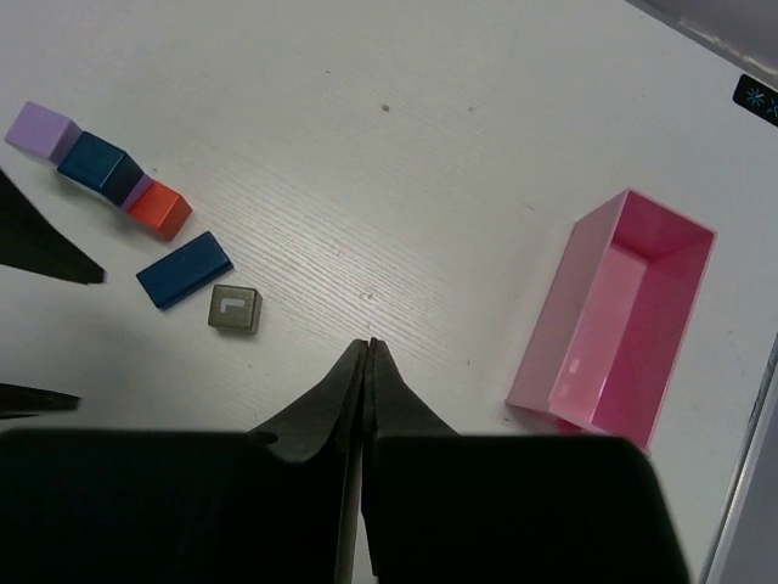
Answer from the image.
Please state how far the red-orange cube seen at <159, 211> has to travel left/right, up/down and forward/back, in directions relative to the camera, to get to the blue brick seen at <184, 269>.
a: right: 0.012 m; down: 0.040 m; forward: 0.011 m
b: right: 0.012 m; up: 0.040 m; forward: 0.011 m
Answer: a: right: 0.012 m; down: 0.040 m; forward: 0.011 m
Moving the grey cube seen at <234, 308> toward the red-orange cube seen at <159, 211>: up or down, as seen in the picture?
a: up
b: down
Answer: a: up
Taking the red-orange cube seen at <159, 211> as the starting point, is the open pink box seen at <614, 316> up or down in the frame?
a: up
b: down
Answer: b: down
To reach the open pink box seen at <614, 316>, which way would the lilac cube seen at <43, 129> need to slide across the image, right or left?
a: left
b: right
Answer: b: right
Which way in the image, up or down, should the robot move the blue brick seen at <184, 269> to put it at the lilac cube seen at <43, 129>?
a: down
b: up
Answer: b: up
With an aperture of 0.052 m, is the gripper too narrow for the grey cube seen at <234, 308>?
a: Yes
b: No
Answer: b: No
